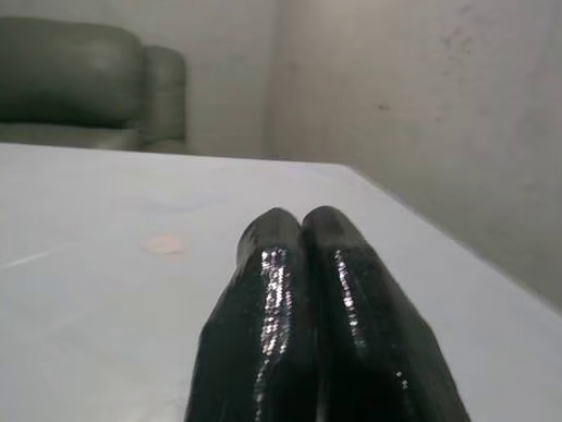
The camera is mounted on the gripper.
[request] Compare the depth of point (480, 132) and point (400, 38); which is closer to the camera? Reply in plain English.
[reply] Comparing point (480, 132) and point (400, 38), the smaller distance from the camera belongs to point (480, 132).
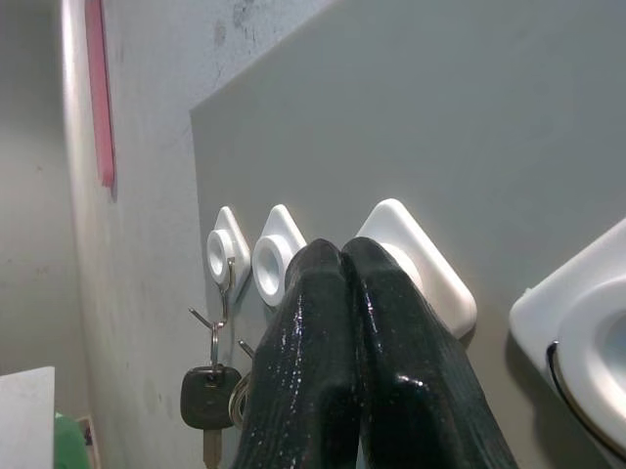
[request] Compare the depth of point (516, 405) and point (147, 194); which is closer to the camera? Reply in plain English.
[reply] Comparing point (516, 405) and point (147, 194), the smaller distance from the camera belongs to point (516, 405).
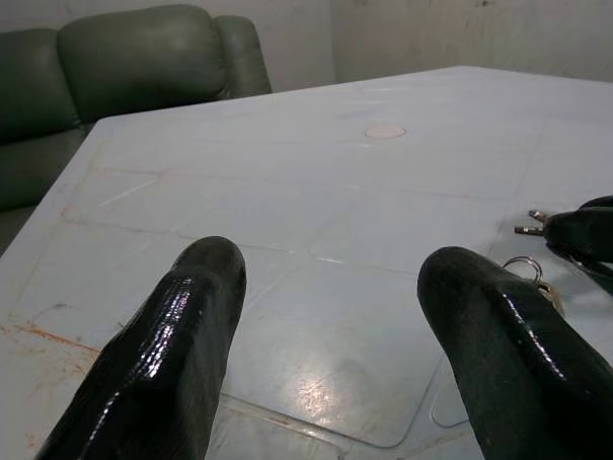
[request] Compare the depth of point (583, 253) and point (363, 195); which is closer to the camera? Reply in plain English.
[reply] Comparing point (583, 253) and point (363, 195), the smaller distance from the camera belongs to point (583, 253).
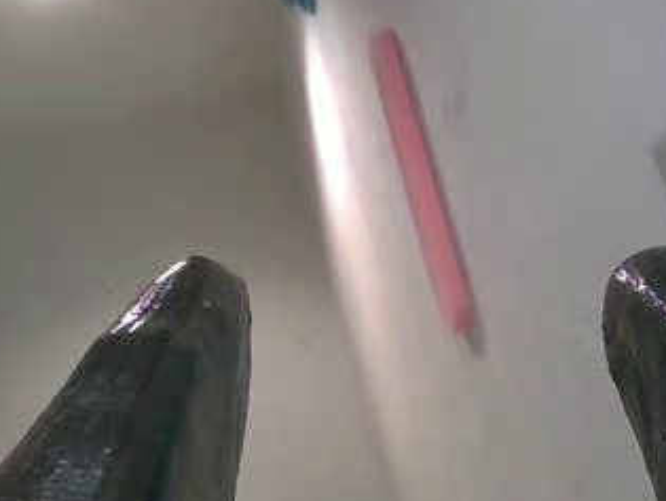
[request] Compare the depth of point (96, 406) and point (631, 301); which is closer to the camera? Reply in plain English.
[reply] Comparing point (96, 406) and point (631, 301), the smaller distance from the camera belongs to point (96, 406).
